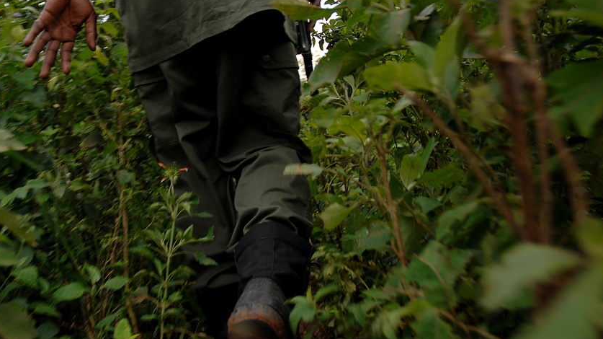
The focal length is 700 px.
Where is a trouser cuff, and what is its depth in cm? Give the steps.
Pixel: (274, 257)
Edge pixels: (239, 241), (308, 273)
Apparent span = sqrt((308 - 239)**2 + (273 - 241)**2) = 76 px
Real span ~ 16.3 cm
Distance = focal length * real span / apparent span = 700 * 16.3 / 76 = 150.1 cm
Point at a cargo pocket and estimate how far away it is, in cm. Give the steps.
Pixel: (279, 88)
Edge pixels: (275, 44), (282, 133)
Apparent span = sqrt((282 - 275)**2 + (133 - 44)**2) = 89 px
Real span ~ 22.0 cm
Distance = focal length * real span / apparent span = 700 * 22.0 / 89 = 173.0 cm
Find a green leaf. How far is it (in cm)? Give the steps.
Pixel: (524, 272)
Edge pixels: (480, 300), (570, 251)
Apparent span = sqrt((570 - 480)**2 + (300 - 251)**2) = 102 px
Real span ~ 10.0 cm
Distance = focal length * real span / apparent span = 700 * 10.0 / 102 = 68.6 cm
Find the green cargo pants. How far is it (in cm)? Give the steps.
Pixel: (238, 145)
Edge pixels: (212, 37), (287, 294)
Apparent span = sqrt((287 - 212)**2 + (294 - 37)**2) = 268 px
Real span ~ 66.3 cm
Distance = focal length * real span / apparent span = 700 * 66.3 / 268 = 173.2 cm
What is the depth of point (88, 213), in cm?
164.8
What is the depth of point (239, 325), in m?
1.29
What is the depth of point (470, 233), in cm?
98.7
